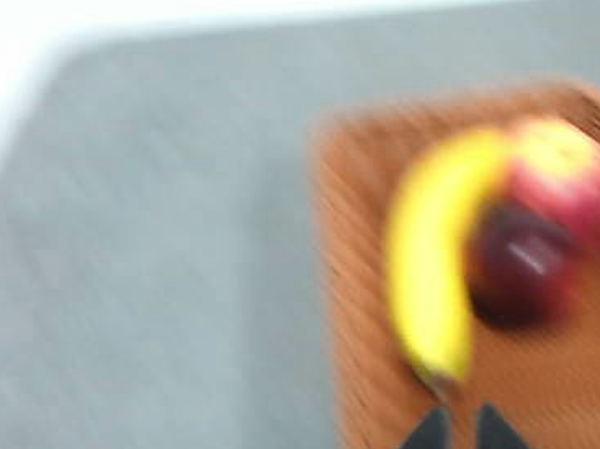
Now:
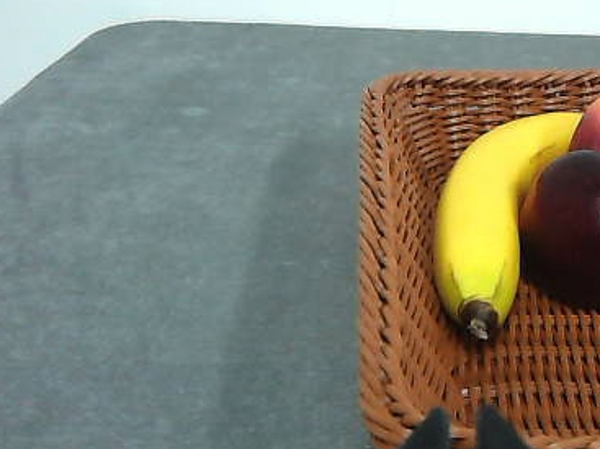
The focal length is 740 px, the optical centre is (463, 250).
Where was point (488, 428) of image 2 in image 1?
on the gripper
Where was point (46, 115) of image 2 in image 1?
[29, 179]
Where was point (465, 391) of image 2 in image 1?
hidden
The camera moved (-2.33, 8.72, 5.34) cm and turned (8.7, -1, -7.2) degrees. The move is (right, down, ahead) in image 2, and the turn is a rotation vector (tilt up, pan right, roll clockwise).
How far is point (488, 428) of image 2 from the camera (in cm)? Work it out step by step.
Match in image 1: it moves with the camera, so can't triangulate
Estimated depth ≈ 11.1 cm
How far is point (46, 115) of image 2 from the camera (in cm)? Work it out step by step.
Match in image 1: (29, 179)
Lens distortion: small
Without the rotation = (29, 179) rotated by (-8.7, 1, 7.2) degrees = (55, 239)
Shift in y = 239 − 115 = 124 px
Pixels from centre = 239 − 250 = -11 px
Depth = (focal length × move down − pixels from centre × move ahead) / shift = (740 × 8.72 − (-11) × 5.34) / 124 = (6452.8 − (-58.74)) / 124 = 6511.54 / 124 = 52.5 cm
